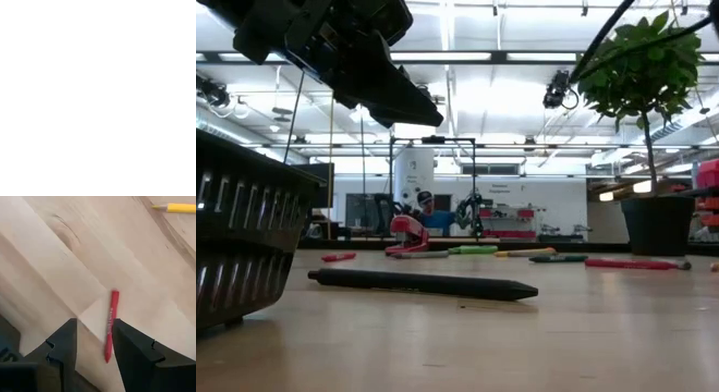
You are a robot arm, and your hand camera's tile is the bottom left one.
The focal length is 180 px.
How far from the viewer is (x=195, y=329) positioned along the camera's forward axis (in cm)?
22.0

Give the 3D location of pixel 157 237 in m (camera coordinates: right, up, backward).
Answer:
(0.062, 0.060, -0.193)

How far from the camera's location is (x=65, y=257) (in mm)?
187

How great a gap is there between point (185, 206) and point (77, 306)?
0.15 m

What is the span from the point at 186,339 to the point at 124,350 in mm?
166

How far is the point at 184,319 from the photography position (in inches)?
8.50

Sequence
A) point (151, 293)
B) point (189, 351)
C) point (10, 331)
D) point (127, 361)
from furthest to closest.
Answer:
point (189, 351), point (151, 293), point (10, 331), point (127, 361)

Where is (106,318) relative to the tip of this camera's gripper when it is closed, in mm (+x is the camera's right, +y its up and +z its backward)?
(11, -10, -97)

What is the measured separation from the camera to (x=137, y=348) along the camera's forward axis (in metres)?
0.07

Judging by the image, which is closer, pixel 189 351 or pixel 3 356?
pixel 3 356

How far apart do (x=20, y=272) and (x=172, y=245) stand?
166 millimetres

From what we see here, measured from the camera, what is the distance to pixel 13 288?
188mm

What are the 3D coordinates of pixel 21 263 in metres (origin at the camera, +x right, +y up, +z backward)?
(-0.083, 0.033, -0.183)

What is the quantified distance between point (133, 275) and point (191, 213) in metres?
0.09

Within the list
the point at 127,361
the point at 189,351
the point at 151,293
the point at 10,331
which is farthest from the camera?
the point at 189,351

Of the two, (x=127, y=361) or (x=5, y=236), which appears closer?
(x=127, y=361)

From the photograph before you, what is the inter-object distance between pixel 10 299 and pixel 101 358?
128mm

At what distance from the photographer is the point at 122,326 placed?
93mm

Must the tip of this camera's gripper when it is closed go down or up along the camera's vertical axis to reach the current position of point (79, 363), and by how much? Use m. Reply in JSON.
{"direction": "down", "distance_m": 0.067}

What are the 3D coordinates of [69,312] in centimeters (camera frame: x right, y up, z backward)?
(-3.2, -2.1, -20.0)

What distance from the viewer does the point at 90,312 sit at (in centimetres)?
20.2

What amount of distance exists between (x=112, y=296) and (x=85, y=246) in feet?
0.20

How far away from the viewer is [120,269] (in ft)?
0.64

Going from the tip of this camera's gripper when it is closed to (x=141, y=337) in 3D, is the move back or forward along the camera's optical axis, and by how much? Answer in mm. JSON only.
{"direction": "back", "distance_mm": 29}

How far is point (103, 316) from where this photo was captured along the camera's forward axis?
0.672 feet

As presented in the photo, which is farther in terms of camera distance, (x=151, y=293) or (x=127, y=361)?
(x=151, y=293)

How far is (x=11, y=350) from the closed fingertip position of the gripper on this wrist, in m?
0.09
